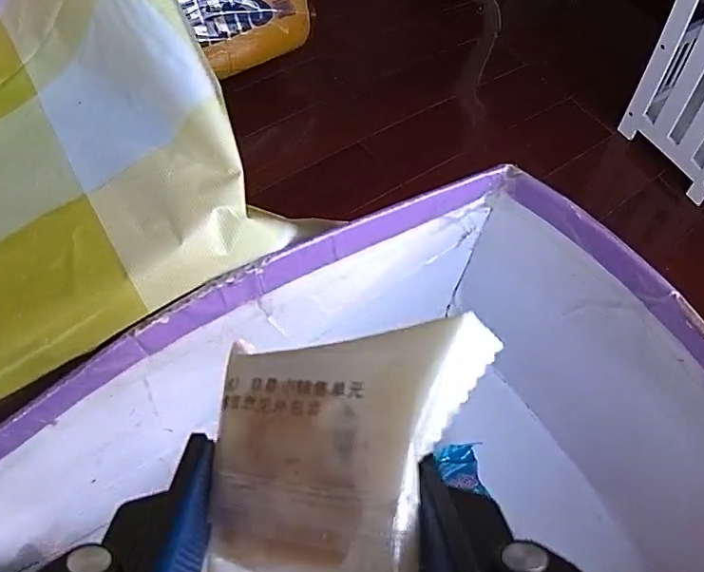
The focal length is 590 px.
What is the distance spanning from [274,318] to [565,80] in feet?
3.73

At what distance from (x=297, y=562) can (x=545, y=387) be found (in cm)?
19.4

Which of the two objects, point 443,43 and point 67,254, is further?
point 443,43

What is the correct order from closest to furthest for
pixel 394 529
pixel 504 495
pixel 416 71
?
pixel 394 529 < pixel 504 495 < pixel 416 71

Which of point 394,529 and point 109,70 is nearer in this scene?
point 394,529

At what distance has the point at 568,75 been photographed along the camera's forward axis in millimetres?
1137

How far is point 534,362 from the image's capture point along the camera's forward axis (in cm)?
26.1

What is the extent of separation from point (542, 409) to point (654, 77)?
35.25 inches

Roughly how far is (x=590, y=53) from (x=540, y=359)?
1189 mm

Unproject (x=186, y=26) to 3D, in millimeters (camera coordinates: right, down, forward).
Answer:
(-51, -82, 166)

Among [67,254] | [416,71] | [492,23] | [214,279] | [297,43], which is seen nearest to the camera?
[67,254]

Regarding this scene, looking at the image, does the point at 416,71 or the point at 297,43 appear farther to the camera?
the point at 416,71

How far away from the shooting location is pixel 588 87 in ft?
3.68

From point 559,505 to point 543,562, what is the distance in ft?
0.67

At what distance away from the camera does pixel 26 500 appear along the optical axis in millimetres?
179

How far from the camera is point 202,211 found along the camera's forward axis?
15.8cm

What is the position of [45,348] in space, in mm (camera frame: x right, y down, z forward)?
(-84, 17, 144)

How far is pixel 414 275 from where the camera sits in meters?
0.24

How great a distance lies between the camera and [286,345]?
22.0cm

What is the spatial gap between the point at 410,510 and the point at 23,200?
0.14 metres

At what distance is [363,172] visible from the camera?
0.96 meters

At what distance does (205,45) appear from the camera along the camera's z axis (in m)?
0.87

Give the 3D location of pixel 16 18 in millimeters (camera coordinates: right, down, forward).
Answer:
(-131, -109, 188)
